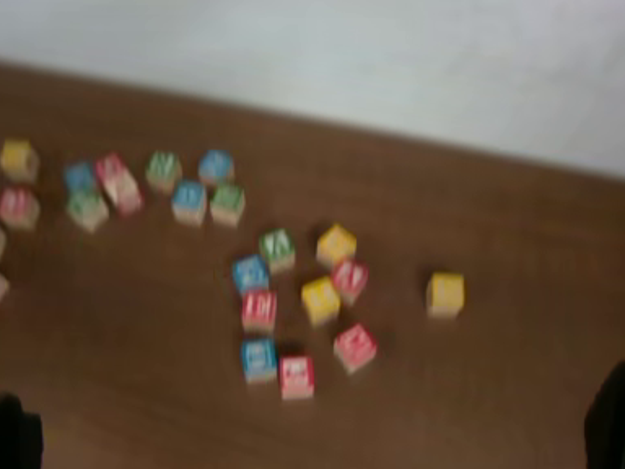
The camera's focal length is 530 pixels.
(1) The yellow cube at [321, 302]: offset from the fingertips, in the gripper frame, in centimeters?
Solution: 3.2 centimeters right, 21.1 centimeters down, 38.0 centimeters forward
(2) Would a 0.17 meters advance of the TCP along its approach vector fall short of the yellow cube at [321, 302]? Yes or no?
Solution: Yes
